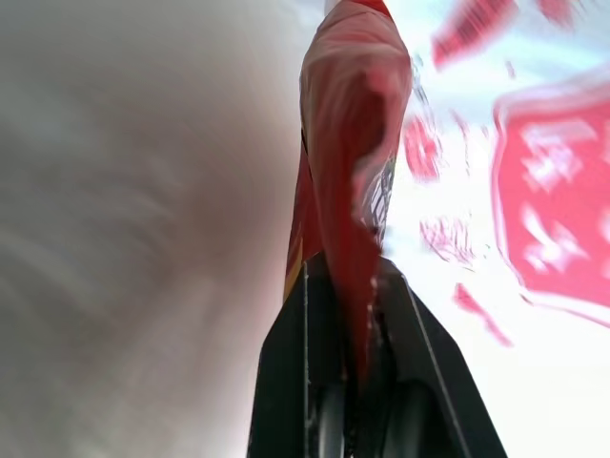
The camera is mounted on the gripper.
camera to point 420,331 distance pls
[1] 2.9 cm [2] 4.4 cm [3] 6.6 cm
3
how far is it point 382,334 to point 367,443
1.9 cm.
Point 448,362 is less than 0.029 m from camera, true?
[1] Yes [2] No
2
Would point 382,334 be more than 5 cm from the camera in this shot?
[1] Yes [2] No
1
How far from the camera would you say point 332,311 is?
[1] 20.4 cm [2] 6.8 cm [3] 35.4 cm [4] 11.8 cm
2
